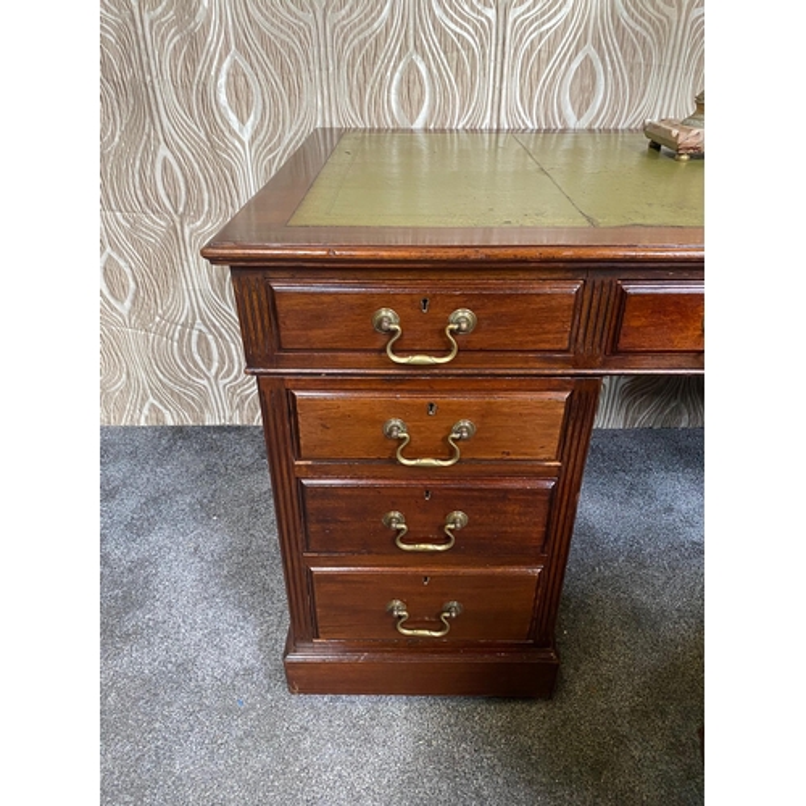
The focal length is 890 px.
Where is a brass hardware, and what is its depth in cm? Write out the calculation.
Location: (423, 360)
Edges: (379, 332), (474, 326)
Apparent size = √((474 − 379)² + (332 − 326)²) = 95 px
True size ≈ 11.8 cm
Depth = focal length × true size / apparent size = 890 × 11.8 / 95 = 110.5 cm
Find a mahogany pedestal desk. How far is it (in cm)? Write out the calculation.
Location: (448, 381)
Edges: (366, 690), (516, 134)
Apparent size = √((516 − 366)² + (690 − 134)²) = 576 px
True size ≈ 76.9 cm
Depth = focal length × true size / apparent size = 890 × 76.9 / 576 = 118.8 cm
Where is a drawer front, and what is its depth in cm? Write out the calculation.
Location: (426, 316)
Edges: (278, 316), (577, 313)
Apparent size = √((577 − 278)² + (316 − 313)²) = 299 px
True size ≈ 37.1 cm
Depth = focal length × true size / apparent size = 890 × 37.1 / 299 = 110.4 cm
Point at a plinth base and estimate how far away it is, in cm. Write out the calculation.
Location: (423, 671)
Edges: (287, 671), (555, 671)
Apparent size = 555 − 287 = 268 px
True size ≈ 42.1 cm
Depth = focal length × true size / apparent size = 890 × 42.1 / 268 = 139.8 cm
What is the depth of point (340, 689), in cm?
142.4
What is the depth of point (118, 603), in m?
1.612
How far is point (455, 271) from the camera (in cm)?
107.2
